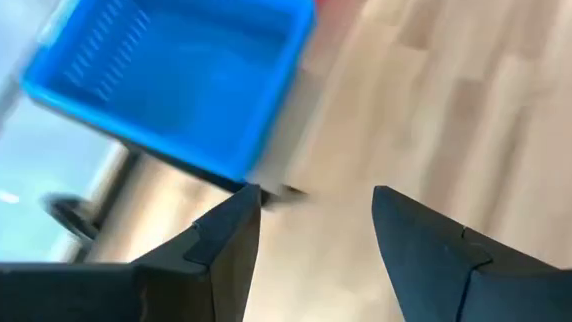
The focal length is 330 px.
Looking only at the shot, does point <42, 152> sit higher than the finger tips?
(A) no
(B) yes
B
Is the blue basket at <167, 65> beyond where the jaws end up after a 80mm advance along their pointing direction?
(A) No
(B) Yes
B
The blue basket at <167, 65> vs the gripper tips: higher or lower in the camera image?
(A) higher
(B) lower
A
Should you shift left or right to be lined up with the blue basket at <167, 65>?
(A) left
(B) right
A
